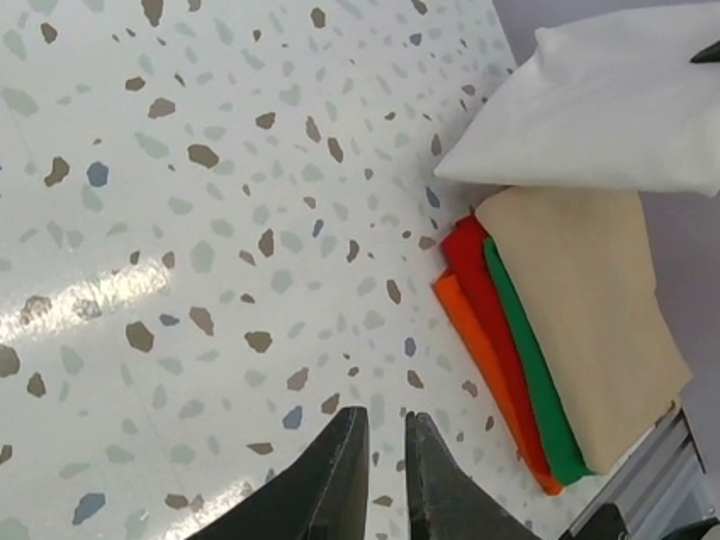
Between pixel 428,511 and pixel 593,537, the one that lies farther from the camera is pixel 593,537.
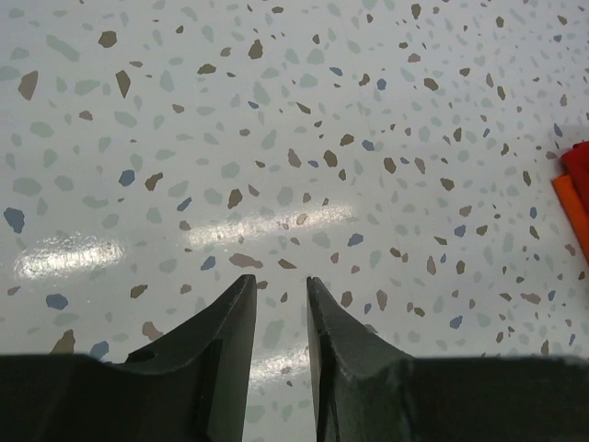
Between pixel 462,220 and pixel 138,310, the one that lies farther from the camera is pixel 462,220.
